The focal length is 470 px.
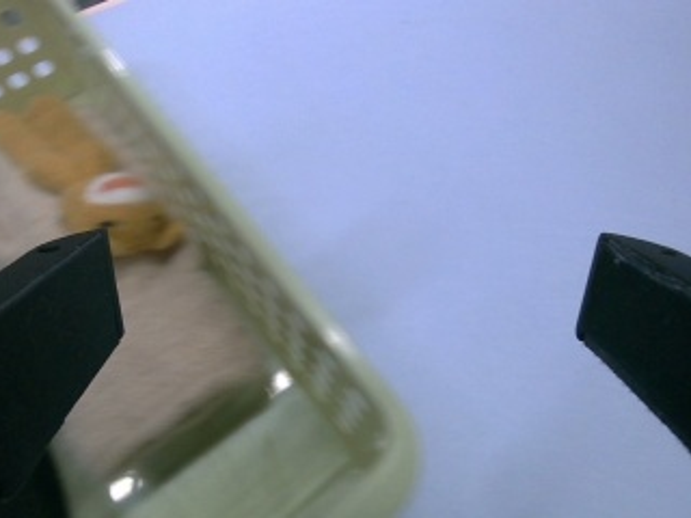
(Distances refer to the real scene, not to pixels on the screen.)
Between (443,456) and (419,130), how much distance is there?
177 millimetres

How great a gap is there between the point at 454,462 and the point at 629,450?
0.246 feet

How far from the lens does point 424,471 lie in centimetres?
19.3

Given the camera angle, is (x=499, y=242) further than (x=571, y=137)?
No

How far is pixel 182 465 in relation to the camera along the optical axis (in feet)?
0.605

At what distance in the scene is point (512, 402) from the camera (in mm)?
209

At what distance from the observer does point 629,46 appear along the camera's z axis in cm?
31.9

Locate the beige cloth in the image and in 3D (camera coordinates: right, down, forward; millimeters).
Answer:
(154,355), at (-79, 40, 189)

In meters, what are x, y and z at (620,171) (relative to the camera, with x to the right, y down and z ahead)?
(0.155, -0.049, 0.272)

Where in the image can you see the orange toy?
(78, 173)

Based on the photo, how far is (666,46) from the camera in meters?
0.318

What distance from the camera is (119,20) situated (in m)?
0.308

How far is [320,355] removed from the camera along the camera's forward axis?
0.153 meters

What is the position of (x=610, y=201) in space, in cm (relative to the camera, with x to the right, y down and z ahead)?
(14.4, -3.1, 26.2)

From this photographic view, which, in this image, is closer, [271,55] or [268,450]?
[268,450]

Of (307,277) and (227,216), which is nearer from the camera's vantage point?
(227,216)

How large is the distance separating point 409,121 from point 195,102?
12.9 centimetres

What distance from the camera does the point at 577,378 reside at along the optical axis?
0.215 meters

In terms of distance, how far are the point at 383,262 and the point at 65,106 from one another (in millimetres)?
190
